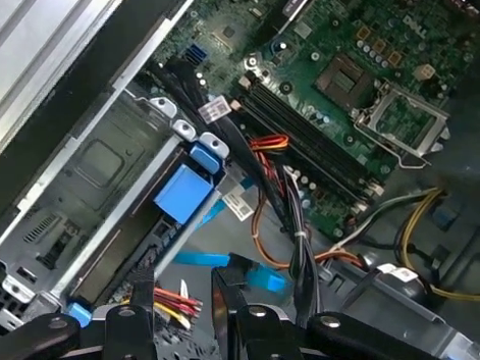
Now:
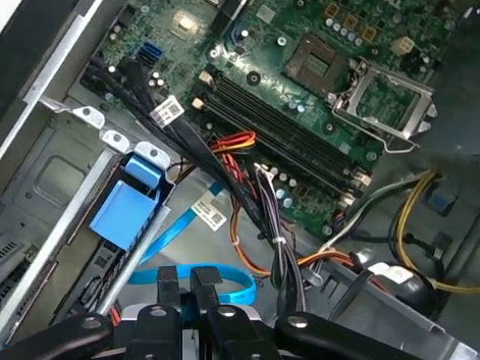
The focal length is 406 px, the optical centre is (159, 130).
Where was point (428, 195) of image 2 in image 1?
[432, 210]
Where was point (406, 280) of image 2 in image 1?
[411, 280]
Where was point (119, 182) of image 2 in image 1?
[183, 165]
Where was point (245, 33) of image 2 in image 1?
[283, 45]
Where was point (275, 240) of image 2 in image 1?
[297, 233]
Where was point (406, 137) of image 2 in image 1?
[419, 154]
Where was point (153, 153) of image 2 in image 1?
[214, 143]
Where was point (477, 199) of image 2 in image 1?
[477, 218]
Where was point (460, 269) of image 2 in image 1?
[455, 279]
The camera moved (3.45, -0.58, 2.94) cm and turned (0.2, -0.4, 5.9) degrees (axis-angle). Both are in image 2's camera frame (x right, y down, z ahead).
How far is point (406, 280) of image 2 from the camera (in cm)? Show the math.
Match in image 1: (411, 280)
Lens distortion: small
Corrected for the turn = (411, 280) rotated by (-0.2, 0.4, -5.9) degrees = (430, 255)
Shift in y = 255 - 280 = -25 px
Pixels from centre = 255 - 130 = 125 px
Depth = (focal length * move down - pixels from centre * move ahead) / shift = (406 * (-0.58) - 125 * 2.94) / (-25) = (-235.48 - 367.5) / (-25) = -602.98 / (-25) = 24.1 cm
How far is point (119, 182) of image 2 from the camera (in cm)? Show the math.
Match in image 1: (183, 165)
Lens distortion: small
Corrected for the turn = (183, 165) rotated by (-0.2, 0.4, -5.9) degrees = (189, 164)
Shift in x = 189 - 119 = 70 px
Pixels from centre = 189 - 159 = 30 px
Depth = (focal length * move right - pixels from centre * move ahead) / shift = (406 * 3.45 - 30 * 2.94) / 70 = (1400.7 - 88.2) / 70 = 1312.5 / 70 = 18.8 cm
